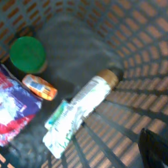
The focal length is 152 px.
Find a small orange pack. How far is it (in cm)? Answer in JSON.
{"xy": [39, 86], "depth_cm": 31.3}
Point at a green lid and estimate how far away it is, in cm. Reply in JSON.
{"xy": [27, 54], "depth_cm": 29.4}
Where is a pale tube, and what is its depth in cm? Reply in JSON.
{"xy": [79, 114], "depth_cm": 31.9}
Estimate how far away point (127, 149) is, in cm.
17.1
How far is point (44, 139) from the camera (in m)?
0.323
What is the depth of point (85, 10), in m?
0.341
